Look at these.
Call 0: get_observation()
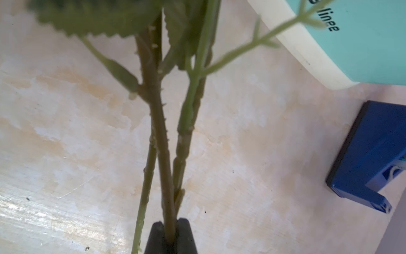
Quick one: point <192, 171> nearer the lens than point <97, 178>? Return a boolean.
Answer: False
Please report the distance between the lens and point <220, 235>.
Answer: Roughly 0.270 m.
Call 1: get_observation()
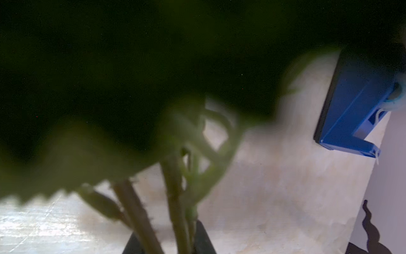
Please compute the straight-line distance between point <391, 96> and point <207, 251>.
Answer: Close to 0.391 m.
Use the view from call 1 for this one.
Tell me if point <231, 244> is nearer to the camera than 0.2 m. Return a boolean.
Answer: False
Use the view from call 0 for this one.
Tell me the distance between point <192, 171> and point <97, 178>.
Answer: Roughly 0.095 m in a straight line.
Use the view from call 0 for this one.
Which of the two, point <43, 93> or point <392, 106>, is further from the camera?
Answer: Point <392, 106> is further away.
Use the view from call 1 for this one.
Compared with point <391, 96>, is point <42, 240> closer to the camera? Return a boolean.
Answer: True
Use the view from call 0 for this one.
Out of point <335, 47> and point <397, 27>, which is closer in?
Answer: Point <397, 27>.
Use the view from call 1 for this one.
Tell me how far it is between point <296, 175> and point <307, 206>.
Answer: Around 0.085 m.
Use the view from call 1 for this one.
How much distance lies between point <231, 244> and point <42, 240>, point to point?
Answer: My estimate is 0.216 m.
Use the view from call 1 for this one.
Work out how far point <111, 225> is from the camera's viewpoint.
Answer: It's about 0.166 m away.
